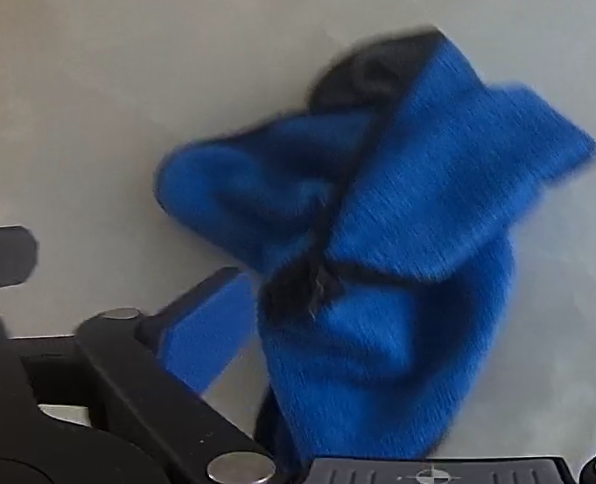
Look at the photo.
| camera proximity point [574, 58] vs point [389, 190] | point [389, 190] |
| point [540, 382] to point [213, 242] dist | 17.7 cm |
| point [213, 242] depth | 34.5 cm |
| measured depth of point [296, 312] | 27.3 cm |
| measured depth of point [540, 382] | 27.1 cm |
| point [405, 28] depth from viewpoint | 41.8 cm |
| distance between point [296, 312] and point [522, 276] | 11.1 cm |
